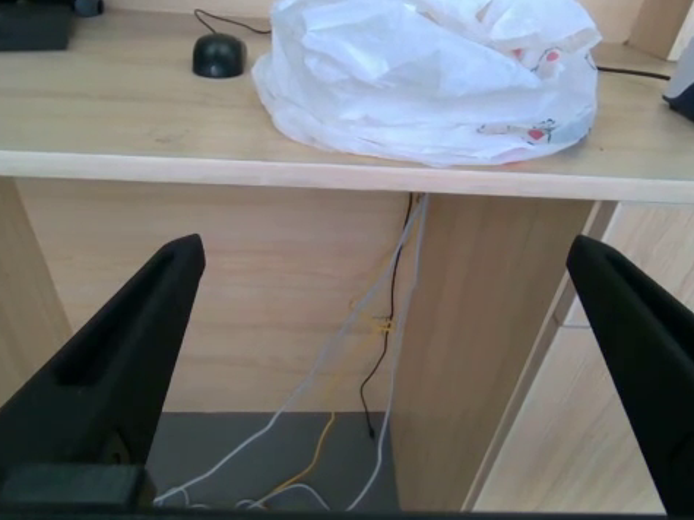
From the camera's viewpoint, the farther of the surface at (639,354) and the surface at (323,40) is the surface at (323,40).
In this image, the depth of the surface at (174,433) is roughly 121 centimeters.
The direct distance between the surface at (323,40) and the surface at (681,491) works out to 26 centimeters.
